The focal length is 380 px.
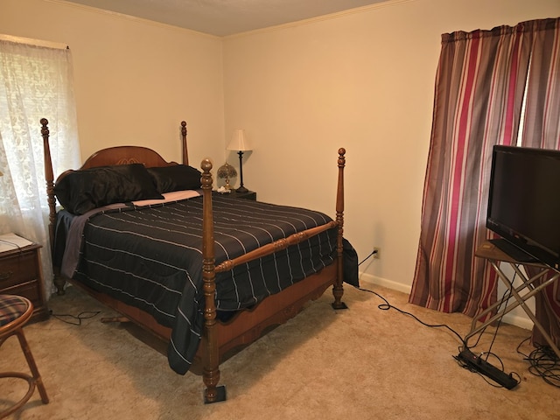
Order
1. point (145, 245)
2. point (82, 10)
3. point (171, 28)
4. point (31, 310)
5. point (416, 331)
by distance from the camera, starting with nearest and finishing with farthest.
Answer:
point (31, 310)
point (145, 245)
point (416, 331)
point (82, 10)
point (171, 28)

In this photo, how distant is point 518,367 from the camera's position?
239 cm

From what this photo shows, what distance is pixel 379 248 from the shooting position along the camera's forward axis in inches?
142

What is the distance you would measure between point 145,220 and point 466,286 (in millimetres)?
2532

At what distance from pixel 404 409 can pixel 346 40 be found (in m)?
3.00

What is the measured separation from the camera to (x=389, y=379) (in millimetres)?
2264

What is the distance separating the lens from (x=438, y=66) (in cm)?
291

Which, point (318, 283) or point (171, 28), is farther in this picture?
point (171, 28)

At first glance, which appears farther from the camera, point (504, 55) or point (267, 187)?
point (267, 187)

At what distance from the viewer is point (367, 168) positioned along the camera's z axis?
3.54 m

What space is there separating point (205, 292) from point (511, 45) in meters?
2.56

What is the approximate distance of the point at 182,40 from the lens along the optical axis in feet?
13.5

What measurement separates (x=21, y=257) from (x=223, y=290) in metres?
1.64

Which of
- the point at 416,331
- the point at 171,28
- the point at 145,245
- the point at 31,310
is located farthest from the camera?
the point at 171,28

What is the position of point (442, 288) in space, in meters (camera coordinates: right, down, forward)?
(1.32, 0.64, 3.10)

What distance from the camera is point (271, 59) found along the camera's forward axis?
4105 mm

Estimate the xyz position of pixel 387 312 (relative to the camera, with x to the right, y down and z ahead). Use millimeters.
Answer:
(865, 830, 3074)

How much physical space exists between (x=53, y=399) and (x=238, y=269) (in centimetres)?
121

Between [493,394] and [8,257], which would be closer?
[493,394]

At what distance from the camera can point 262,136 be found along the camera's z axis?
14.3 ft

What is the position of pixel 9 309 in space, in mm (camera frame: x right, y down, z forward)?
(-1332, 488, 1873)

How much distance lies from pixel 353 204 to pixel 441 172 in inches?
36.0

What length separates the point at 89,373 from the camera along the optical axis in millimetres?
2293
